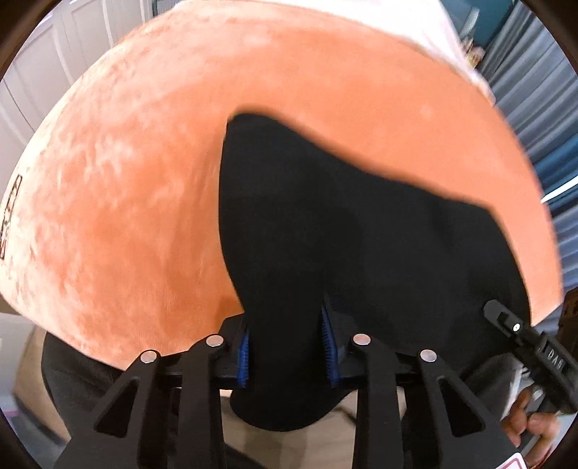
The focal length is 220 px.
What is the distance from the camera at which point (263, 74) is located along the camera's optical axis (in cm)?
27.2

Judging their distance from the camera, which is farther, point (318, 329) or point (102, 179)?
point (102, 179)

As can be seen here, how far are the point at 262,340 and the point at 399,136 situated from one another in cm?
32.1

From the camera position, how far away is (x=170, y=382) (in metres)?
0.063

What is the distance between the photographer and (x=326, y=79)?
293mm

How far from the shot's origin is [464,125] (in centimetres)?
37.6

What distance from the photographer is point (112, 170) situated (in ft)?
0.595

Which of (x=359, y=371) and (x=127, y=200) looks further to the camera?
(x=127, y=200)

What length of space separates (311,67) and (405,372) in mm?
428

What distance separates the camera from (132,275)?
0.156 m

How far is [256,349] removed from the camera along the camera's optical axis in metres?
0.095

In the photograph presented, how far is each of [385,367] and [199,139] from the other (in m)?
0.250

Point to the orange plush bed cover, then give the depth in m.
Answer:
(145, 180), 0.185 m

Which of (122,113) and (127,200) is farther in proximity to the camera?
(122,113)

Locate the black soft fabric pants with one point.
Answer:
[343, 224]

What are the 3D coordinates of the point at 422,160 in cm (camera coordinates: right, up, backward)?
(19.3, 12.2, -27.1)

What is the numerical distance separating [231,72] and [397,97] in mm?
300

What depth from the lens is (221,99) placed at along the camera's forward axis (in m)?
0.238

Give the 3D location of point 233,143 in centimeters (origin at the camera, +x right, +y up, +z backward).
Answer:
(-4.6, 8.0, -16.3)
